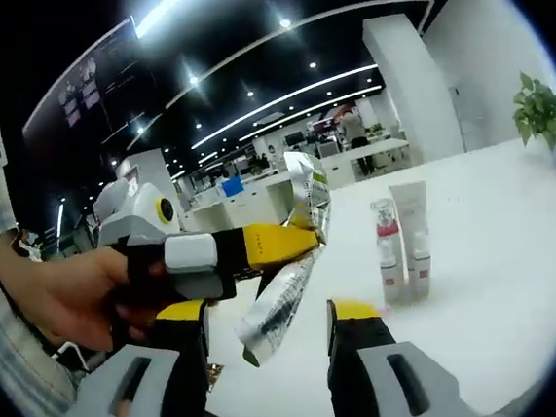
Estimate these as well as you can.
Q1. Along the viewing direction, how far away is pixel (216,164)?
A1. 530.1 cm.

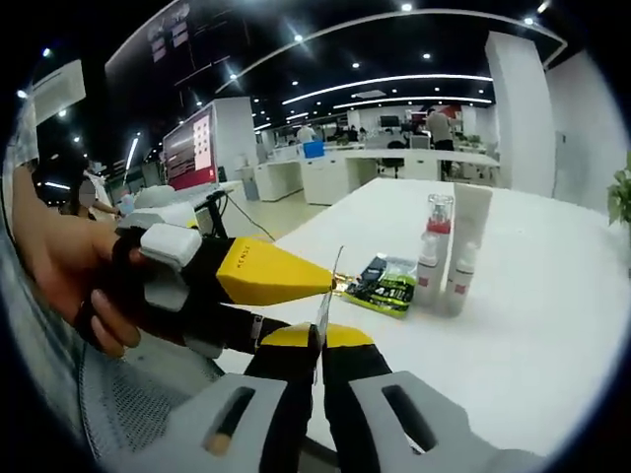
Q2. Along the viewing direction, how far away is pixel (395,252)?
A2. 44.2 cm.

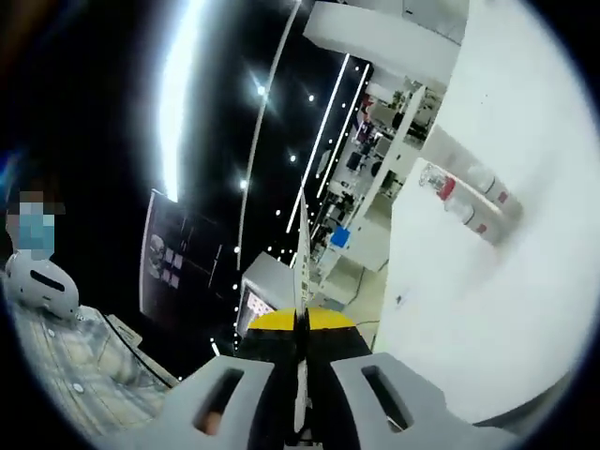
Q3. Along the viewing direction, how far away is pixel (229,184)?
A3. 321.0 cm.

